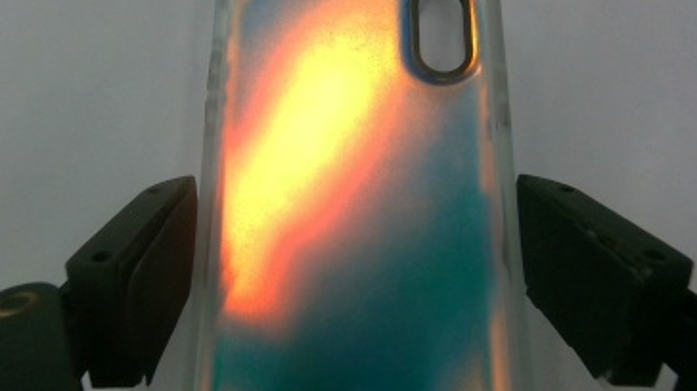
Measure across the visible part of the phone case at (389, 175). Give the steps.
Actual size: about 6.7 cm
Opposite edges: (203, 175), (512, 175)
Size in pixels = 512 - 203 = 309 px
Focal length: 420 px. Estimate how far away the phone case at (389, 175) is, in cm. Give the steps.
Depth = focal length * actual size / size in pixels = 420 * 6.7 / 309 = 9.1 cm
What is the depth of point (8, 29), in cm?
11.8
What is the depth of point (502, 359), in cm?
8.1
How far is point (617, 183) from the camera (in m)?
0.11
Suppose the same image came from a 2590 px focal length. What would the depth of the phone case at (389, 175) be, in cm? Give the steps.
Depth = focal length * actual size / size in pixels = 2590 * 6.7 / 309 = 56.2 cm
